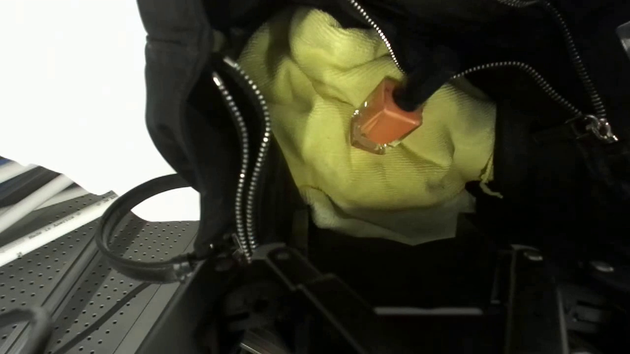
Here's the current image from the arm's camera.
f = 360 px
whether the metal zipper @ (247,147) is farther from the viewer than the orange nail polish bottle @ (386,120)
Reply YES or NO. NO
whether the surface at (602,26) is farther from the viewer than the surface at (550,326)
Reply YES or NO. YES
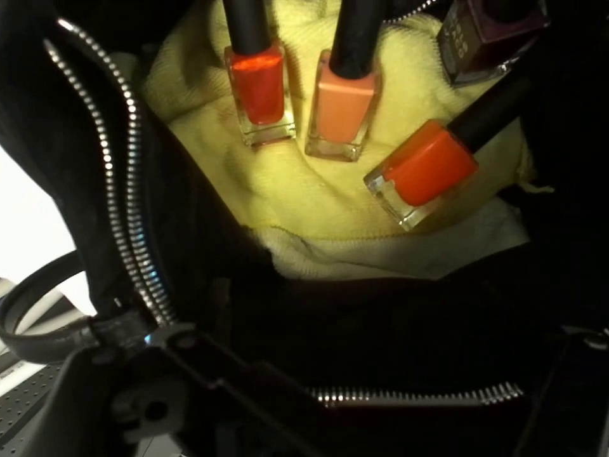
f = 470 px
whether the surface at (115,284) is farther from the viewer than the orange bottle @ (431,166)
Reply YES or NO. NO
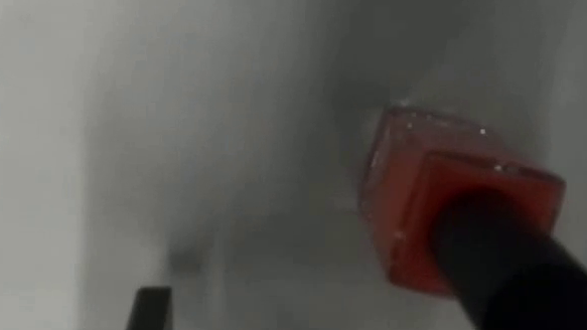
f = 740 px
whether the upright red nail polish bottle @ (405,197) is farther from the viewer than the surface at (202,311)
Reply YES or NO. NO
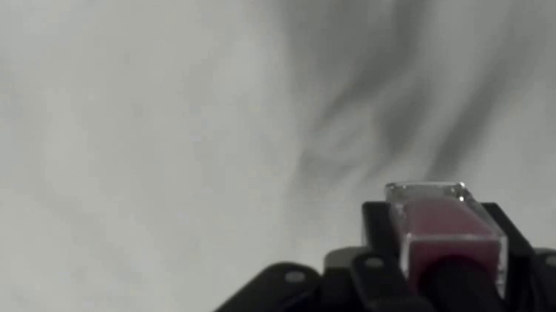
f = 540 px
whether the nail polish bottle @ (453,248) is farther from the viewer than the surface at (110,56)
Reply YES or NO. NO
